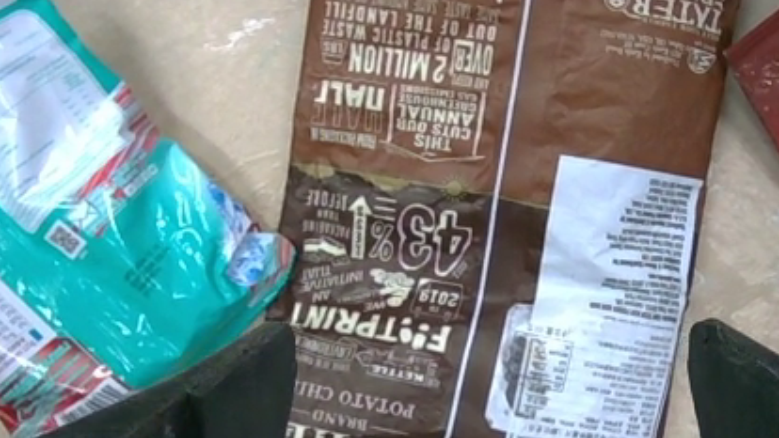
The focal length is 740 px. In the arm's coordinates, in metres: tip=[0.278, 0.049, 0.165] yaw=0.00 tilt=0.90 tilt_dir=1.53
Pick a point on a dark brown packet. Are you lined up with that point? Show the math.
Dark brown packet: at (411, 297)
Going straight down, the gripper lands at: (478, 299)
Gap right in the image: about -0.026 m
Gap up in the image: about 0.001 m
Image right, in the arm's axes = (cos(yaw), sin(yaw)) = (cos(0.00), sin(0.00)) = (1.000, 0.000)
Image up, in the arm's axes = (-sin(yaw), cos(yaw)) = (0.000, 1.000)
Move = gap right * image right + gap up * image up = -0.026 * (1.000, 0.000) + 0.001 * (0.000, 1.000) = (-0.026, 0.001) m
New position = tip + move = (0.278, 0.049) + (-0.026, 0.001) = (0.252, 0.050) m
Distance to move = sqrt((-0.026)^2 + 0.001^2) = 0.026 m
Lined up (within 0.02 m)? 0.026 >= 0.02, so no
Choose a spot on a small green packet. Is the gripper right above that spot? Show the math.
Small green packet: at (66, 264)
Going straight down, the gripper lands at: (478, 299)
Gap right in the image: about -0.147 m
Gap up in the image: about 0.015 m
Image right, in the arm's axes = (cos(yaw), sin(yaw)) = (cos(0.00), sin(0.00)) = (1.000, 0.000)
Image up, in the arm's axes = (-sin(yaw), cos(yaw)) = (0.000, 1.000)
Move = gap right * image right + gap up * image up = -0.147 * (1.000, 0.000) + 0.015 * (0.000, 1.000) = (-0.147, 0.015) m
New position = tip + move = (0.278, 0.049) + (-0.147, 0.015) = (0.131, 0.064) m
Distance to move = sqrt((-0.147)^2 + 0.015^2) = 0.148 m
Lined up (within 0.02 m)? 0.148 >= 0.02, so no
